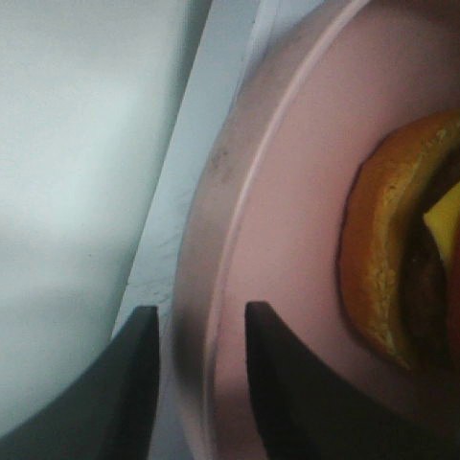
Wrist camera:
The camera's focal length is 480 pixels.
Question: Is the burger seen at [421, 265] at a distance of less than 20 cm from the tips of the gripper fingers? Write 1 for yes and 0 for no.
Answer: 1

